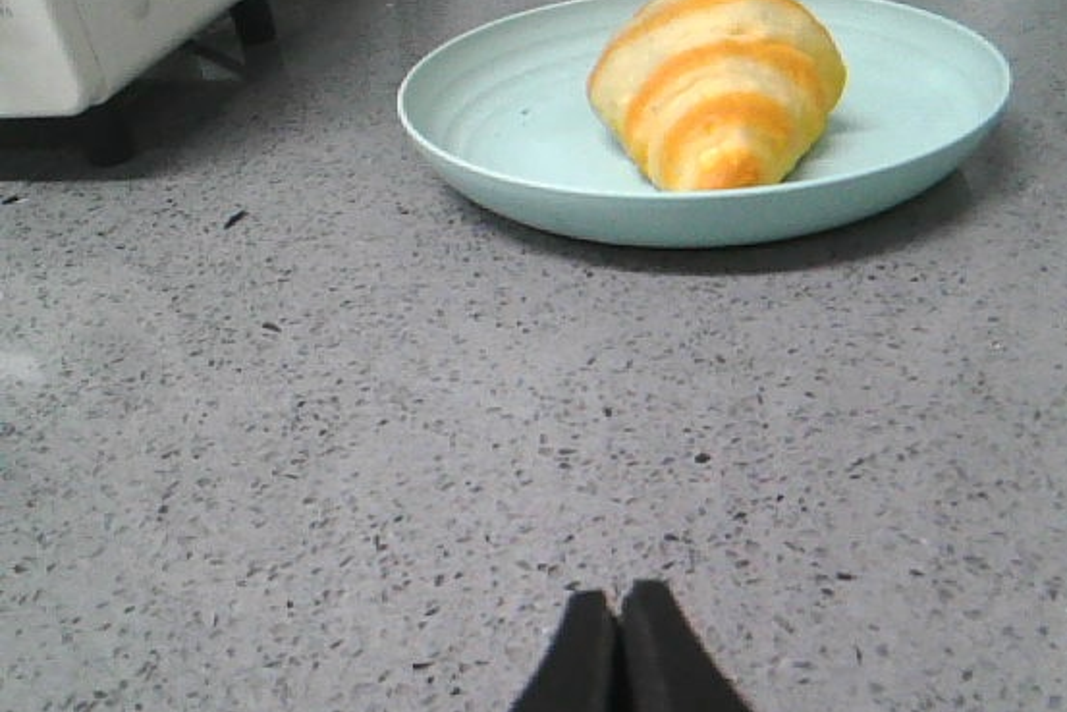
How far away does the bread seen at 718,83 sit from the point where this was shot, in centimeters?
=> ~28 centimeters
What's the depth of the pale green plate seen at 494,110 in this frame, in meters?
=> ~0.36 meters
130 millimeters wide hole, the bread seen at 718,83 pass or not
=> Yes
